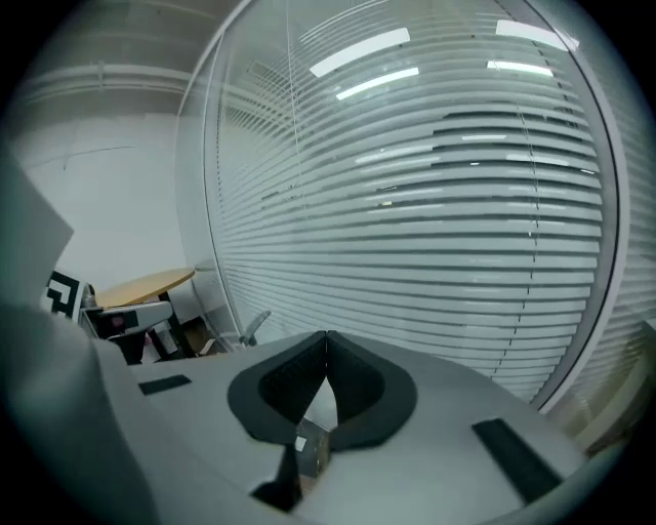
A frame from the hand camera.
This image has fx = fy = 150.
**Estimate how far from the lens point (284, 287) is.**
32.4 cm

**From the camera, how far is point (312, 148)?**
20.5 cm

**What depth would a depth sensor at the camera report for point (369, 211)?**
18.7 cm

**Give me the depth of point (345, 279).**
23.2 cm

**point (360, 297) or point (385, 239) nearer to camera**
point (385, 239)

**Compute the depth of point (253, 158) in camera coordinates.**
28.3 cm

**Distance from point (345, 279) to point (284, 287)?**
15.5 cm

